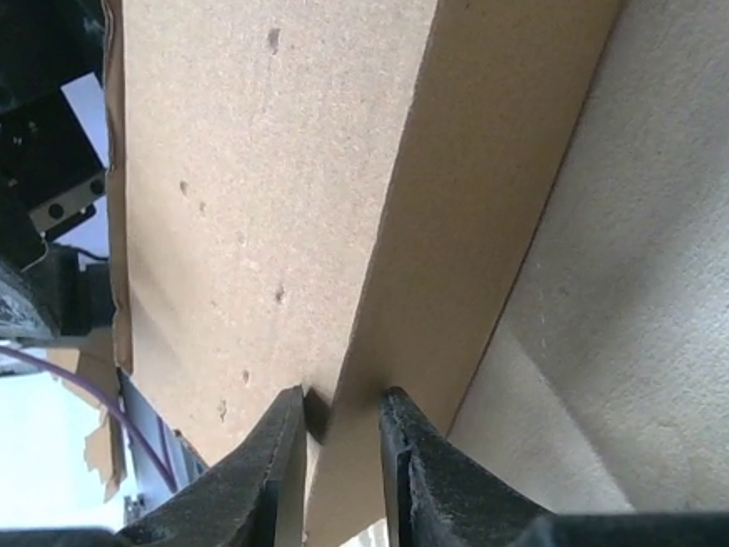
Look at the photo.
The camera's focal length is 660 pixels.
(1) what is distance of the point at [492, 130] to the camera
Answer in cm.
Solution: 11.7 cm.
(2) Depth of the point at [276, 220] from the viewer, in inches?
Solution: The camera is 5.3 in from the point at [276, 220].
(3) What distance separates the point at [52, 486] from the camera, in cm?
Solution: 256.9 cm or so.
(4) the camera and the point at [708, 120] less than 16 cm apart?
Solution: Yes.
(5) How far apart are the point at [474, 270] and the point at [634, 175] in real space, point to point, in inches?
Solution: About 1.4 in.
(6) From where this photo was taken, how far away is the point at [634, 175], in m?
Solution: 0.125 m.
